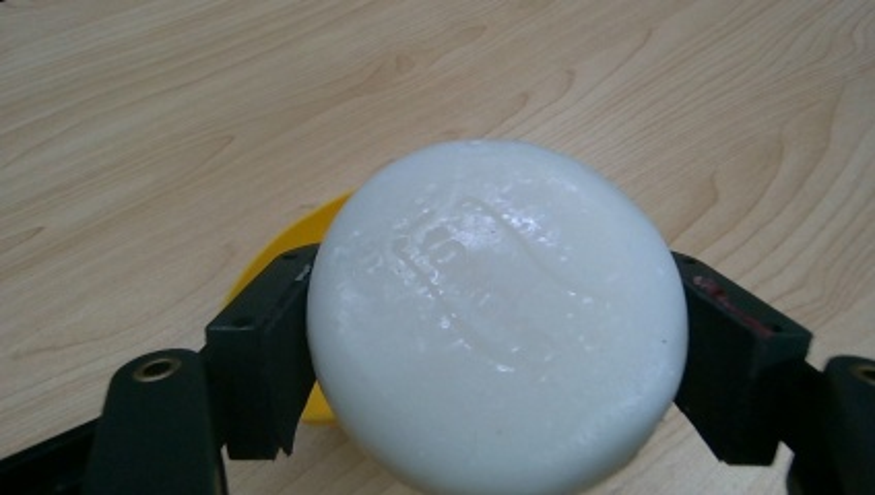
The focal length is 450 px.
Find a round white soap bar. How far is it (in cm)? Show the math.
Location: (496, 318)
Edge pixels: (308, 317), (684, 317)
Span in the image = 684 - 308 = 376 px
True span ~ 6.1 cm
Distance from the camera = focal length * true span / span in the image = 450 * 6.1 / 376 = 7.3 cm
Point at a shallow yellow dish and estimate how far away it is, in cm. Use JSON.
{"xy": [304, 232], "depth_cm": 15.8}
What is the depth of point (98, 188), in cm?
22.5
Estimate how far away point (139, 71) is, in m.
0.26
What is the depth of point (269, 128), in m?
0.24
